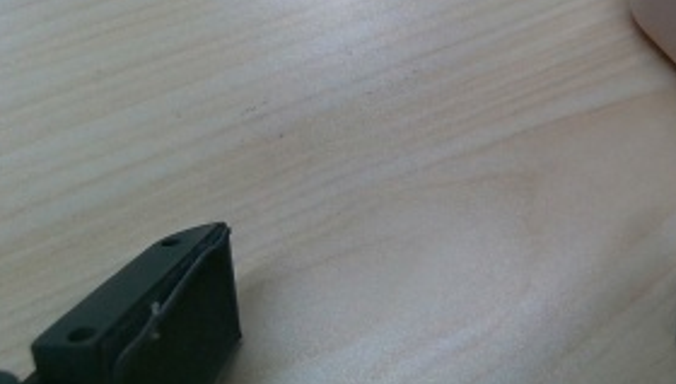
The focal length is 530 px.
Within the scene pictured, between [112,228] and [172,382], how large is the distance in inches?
2.18

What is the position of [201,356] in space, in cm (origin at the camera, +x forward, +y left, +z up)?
(8.1, 2.0, -2.5)

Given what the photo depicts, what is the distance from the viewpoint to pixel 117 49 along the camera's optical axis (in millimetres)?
147

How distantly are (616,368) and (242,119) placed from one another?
99mm

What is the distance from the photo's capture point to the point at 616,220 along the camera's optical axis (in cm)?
10.6

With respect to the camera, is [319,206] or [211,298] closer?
[211,298]

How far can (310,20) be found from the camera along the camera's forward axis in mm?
146

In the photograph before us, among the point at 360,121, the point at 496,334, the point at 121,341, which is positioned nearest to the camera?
the point at 121,341

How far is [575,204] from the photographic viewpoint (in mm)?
110

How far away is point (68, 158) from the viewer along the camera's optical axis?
0.427 feet

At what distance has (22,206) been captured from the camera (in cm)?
12.4

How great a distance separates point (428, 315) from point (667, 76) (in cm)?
8.8

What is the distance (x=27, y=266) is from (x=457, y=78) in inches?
4.12

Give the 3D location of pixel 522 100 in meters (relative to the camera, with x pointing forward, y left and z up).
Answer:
(0.125, -0.046, 0.023)

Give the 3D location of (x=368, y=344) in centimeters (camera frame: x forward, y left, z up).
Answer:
(10.0, -0.6, -2.9)

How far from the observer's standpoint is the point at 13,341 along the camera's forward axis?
0.11m

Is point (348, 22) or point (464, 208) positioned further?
point (348, 22)

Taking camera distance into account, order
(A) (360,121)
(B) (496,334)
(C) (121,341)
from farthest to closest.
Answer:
1. (A) (360,121)
2. (B) (496,334)
3. (C) (121,341)

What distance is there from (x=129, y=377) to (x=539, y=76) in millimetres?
111

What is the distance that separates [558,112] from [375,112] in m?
0.04

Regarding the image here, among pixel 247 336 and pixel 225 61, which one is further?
pixel 225 61

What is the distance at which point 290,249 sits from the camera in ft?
0.37

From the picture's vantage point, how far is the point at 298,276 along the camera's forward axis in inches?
4.28
